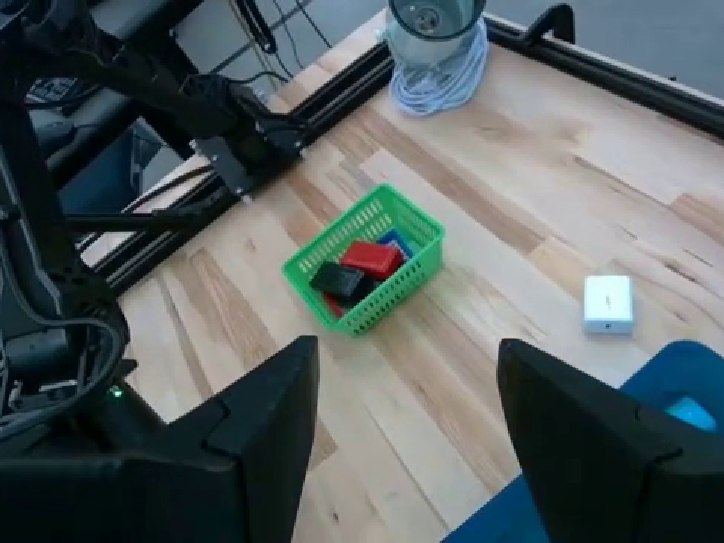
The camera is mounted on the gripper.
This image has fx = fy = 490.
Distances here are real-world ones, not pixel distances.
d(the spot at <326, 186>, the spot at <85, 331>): 0.393 m
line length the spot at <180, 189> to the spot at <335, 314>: 0.408 m
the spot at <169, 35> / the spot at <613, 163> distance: 0.914 m
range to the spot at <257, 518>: 0.065 m
